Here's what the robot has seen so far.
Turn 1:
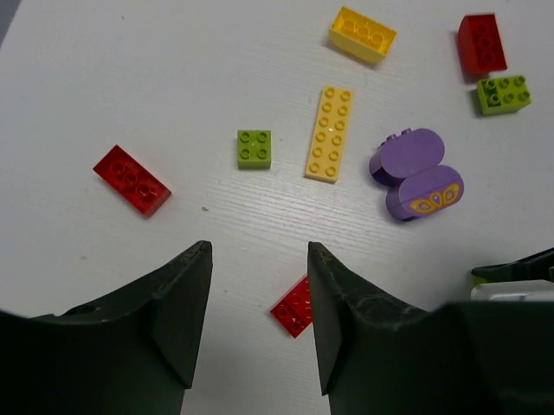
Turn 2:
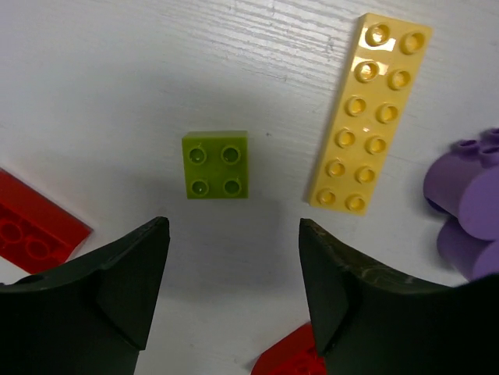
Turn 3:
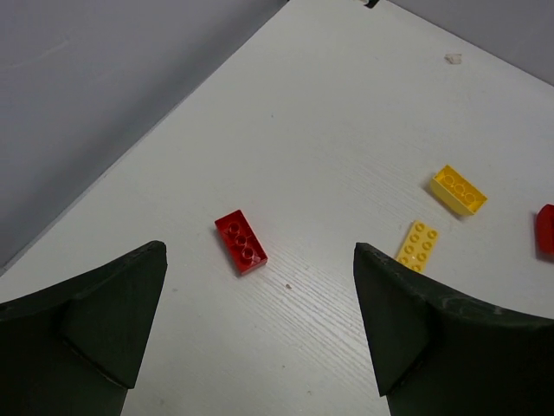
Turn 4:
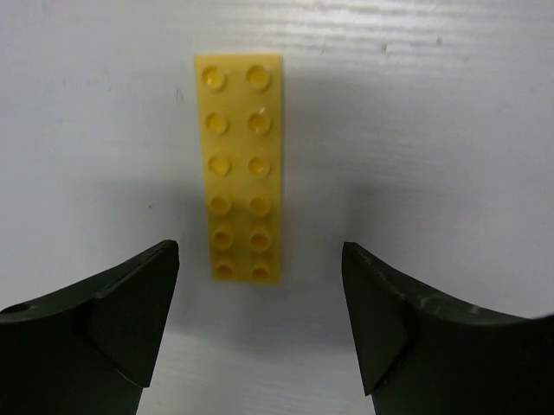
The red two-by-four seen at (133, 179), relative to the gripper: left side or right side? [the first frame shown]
Left.

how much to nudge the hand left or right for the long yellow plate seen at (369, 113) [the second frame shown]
2.6 in right.

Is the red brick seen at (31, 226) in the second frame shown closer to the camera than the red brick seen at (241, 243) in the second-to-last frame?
Yes.

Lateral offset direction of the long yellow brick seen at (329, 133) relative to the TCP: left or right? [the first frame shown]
Right.

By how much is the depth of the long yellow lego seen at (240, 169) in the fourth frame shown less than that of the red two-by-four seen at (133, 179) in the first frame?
6.9 in.

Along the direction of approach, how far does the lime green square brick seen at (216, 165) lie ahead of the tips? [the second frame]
0.9 in.

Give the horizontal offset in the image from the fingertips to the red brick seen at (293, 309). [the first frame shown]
1.0 in right.

